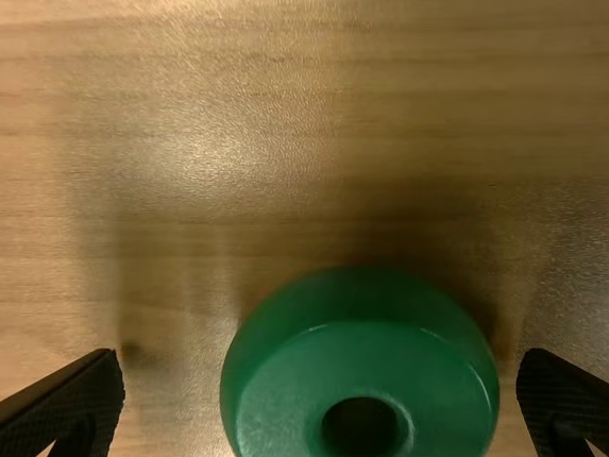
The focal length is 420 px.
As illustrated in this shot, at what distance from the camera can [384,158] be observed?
3.18 inches

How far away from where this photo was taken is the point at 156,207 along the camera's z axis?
8.5 cm

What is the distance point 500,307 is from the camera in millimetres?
90

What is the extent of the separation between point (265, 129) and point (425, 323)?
0.05m

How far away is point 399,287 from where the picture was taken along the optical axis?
0.08 m

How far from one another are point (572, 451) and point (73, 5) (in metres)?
0.11

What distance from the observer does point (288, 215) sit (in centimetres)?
8.5

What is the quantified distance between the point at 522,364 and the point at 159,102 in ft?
0.28

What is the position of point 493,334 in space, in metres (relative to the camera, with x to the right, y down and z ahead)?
(0.043, 0.024, 0.093)

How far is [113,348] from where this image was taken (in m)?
0.10

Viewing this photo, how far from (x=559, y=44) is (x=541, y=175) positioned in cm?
2.4

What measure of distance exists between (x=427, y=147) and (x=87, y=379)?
2.93 inches

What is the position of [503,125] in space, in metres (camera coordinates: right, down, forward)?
(0.038, -0.019, 0.078)

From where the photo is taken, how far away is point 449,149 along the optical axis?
80 millimetres

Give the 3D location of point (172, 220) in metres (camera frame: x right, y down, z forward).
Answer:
(-0.027, -0.002, 0.086)

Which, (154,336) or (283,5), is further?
(154,336)

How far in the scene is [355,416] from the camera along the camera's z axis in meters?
0.08

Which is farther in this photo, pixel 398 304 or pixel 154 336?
pixel 154 336

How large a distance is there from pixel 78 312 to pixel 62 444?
1.46 inches

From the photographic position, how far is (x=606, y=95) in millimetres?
75
